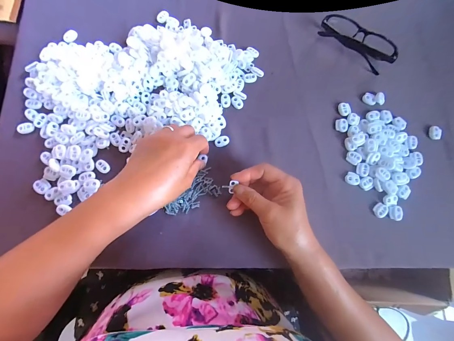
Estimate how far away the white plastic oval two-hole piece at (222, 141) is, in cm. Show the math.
Endpoints: (214, 141), (229, 141)
True size ≈ 2.3 cm
Size in pixels = 229 − 214 = 15 px
Focal length ≈ 230 px
Depth = focal length × true size / size in pixels = 230 × 2.3 / 15 = 35.3 cm
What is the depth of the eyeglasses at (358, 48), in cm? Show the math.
Endpoints: (325, 15), (392, 63)
True size ≈ 14.0 cm
Size in pixels = √((392 − 325)² + (63 − 15)²) = 82 px
Depth = focal length × true size / size in pixels = 230 × 14.0 / 82 = 39.3 cm
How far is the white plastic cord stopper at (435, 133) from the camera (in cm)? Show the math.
Endpoints: (435, 125), (435, 140)
True size ≈ 2.4 cm
Size in pixels = 140 − 125 = 15 px
Depth = focal length × true size / size in pixels = 230 × 2.4 / 15 = 36.8 cm
